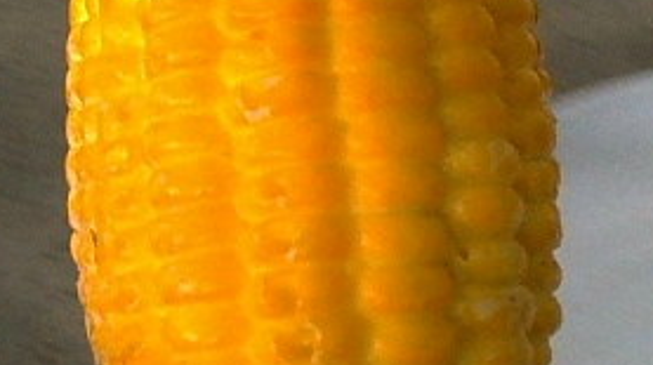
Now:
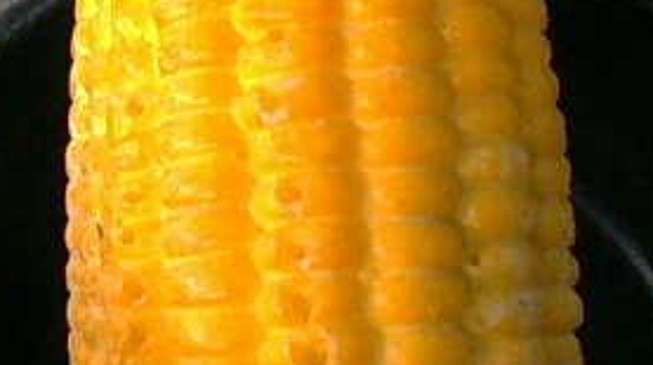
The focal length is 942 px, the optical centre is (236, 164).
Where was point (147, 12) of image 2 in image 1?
moved
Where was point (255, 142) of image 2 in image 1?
moved
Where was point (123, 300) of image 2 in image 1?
moved
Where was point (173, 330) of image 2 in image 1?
moved
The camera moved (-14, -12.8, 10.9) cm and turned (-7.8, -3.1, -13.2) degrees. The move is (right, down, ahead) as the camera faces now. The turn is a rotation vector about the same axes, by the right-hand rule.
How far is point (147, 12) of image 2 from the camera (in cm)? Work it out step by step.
Match in image 1: it moved, so can't triangulate
Depth by eye ≈ 7.9 cm
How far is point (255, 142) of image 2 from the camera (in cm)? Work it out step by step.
Match in image 1: it moved, so can't triangulate
Depth by eye ≈ 7.3 cm
